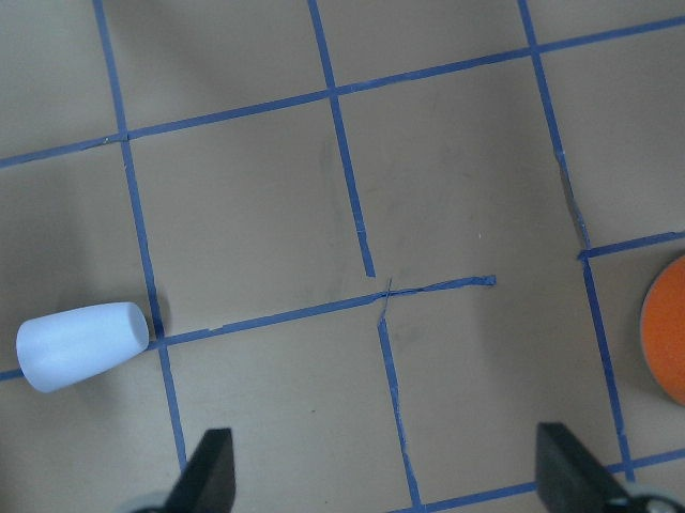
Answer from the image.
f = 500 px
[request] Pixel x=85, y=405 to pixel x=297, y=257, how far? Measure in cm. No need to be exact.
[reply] I'd say 29 cm.
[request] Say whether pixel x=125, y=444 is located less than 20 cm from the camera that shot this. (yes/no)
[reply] No
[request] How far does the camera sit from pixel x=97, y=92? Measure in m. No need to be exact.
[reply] Maybe 0.57 m.
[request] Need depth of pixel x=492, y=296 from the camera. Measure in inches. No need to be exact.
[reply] Estimated at 22 in.
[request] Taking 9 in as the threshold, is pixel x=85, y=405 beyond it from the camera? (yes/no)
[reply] Yes
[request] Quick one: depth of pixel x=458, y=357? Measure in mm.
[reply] It's about 553 mm away.
